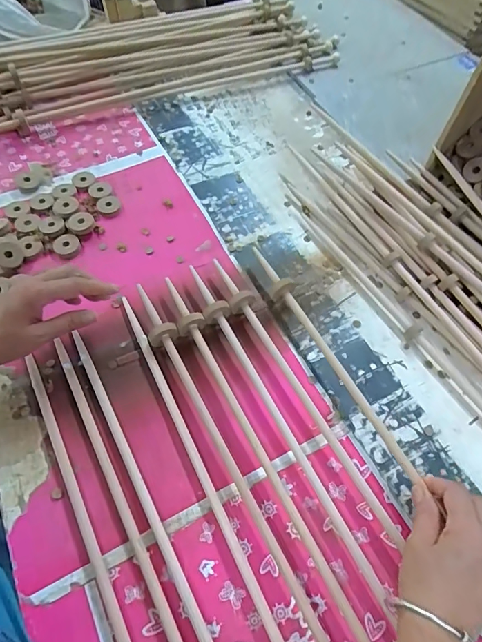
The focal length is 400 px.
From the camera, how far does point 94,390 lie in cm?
46.1

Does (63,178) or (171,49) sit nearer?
(63,178)

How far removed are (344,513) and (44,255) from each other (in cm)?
49.3

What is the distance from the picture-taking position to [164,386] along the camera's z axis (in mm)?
453

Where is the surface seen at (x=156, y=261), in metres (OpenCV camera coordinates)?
(-0.119, -0.083, 0.564)

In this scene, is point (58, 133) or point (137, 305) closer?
point (137, 305)

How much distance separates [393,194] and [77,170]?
48.1 cm

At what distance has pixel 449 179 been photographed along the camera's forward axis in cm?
61.1

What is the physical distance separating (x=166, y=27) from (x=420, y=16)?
2.135 feet

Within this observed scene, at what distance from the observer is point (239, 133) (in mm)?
706

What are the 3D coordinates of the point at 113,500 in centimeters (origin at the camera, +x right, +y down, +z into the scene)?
(-12.8, 17.9, 40.3)

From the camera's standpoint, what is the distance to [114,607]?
0.359 m

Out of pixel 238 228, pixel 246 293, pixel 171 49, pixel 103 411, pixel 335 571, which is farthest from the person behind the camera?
pixel 171 49

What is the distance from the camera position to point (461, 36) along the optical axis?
94.3cm

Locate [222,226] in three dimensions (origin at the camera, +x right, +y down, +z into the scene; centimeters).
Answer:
(-2.7, -14.0, 59.9)

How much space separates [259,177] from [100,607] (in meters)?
0.590

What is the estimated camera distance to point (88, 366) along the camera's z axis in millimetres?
471

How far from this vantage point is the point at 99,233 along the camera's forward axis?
0.578 metres

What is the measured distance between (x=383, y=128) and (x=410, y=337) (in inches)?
17.25

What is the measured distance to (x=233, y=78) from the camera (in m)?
0.772

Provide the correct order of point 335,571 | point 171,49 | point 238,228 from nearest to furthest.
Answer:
point 335,571 → point 238,228 → point 171,49

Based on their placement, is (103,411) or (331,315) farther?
(331,315)

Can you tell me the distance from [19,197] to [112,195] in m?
0.137
